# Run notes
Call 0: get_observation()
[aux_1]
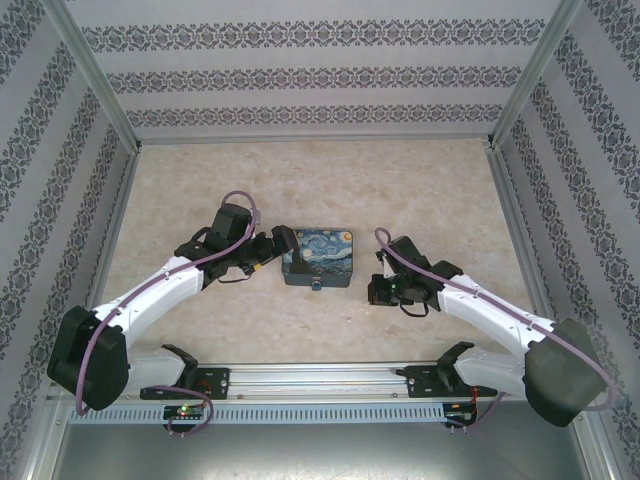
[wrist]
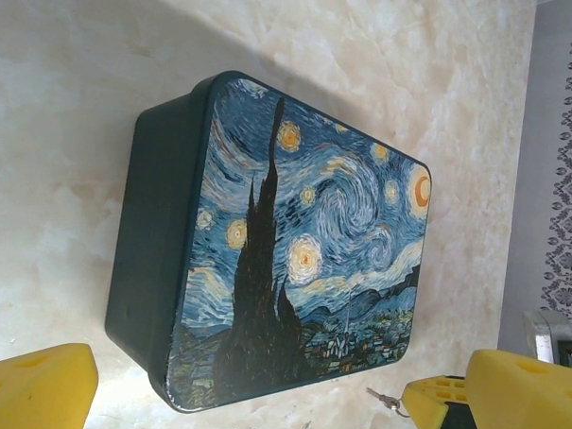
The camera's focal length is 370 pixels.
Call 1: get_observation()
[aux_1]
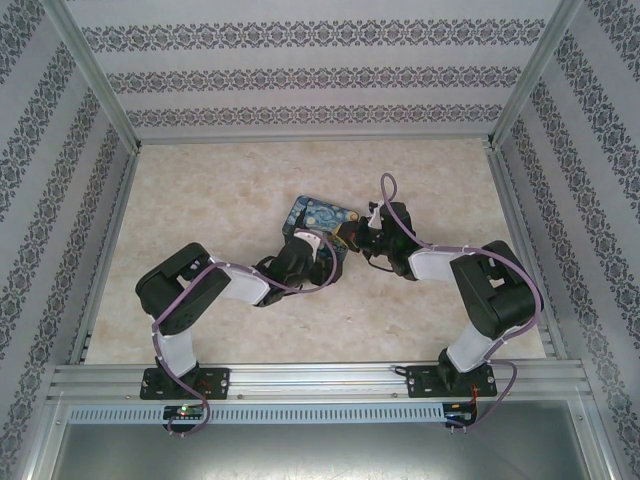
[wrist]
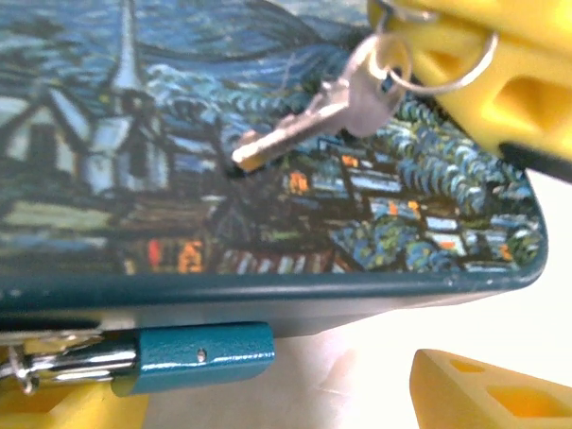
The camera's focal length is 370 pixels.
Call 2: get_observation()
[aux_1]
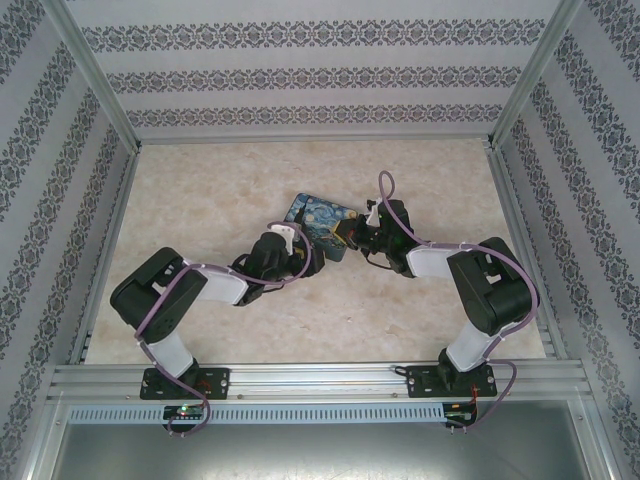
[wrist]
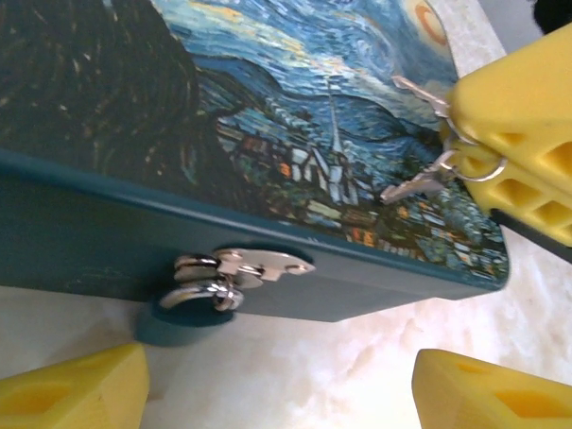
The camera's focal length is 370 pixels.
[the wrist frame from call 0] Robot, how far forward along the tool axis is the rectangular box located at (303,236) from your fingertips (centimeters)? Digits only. 8.0
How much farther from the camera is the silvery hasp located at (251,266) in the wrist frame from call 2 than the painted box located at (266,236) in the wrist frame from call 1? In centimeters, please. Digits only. 3.3
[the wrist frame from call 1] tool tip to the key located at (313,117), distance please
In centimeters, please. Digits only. 6.5
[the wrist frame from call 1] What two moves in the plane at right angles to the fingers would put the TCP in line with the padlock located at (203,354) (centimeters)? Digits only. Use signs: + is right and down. (-1.4, -2.4)
